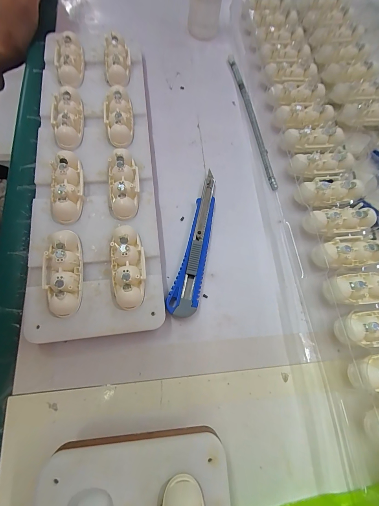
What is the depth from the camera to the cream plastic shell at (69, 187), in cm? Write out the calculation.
Opposite edges: (67, 150), (67, 224)
True size across the view ≈ 6.0 cm
Size in pixels = 224 - 150 = 74 px
Focal length ≈ 260 px
Distance from the camera = focal length · true size / size in pixels = 260 · 6.0 / 74 = 21.1 cm
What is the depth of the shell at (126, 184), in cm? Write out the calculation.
Opposite edges: (122, 148), (125, 220)
True size across the view ≈ 6.0 cm
Size in pixels = √((125 - 122)² + (220 - 148)²) = 72 px
Distance from the camera = focal length · true size / size in pixels = 260 · 6.0 / 72 = 21.7 cm
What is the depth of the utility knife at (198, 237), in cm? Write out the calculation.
Opposite edges: (213, 177), (171, 314)
True size across the view ≈ 12.8 cm
Size in pixels = √((213 - 171)² + (314 - 177)²) = 143 px
Distance from the camera = focal length · true size / size in pixels = 260 · 12.8 / 143 = 23.3 cm
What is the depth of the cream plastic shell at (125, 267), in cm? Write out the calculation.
Opposite edges: (125, 225), (130, 309)
True size across the view ≈ 6.3 cm
Size in pixels = √((130 - 125)² + (309 - 225)²) = 84 px
Distance from the camera = focal length · true size / size in pixels = 260 · 6.3 / 84 = 19.5 cm
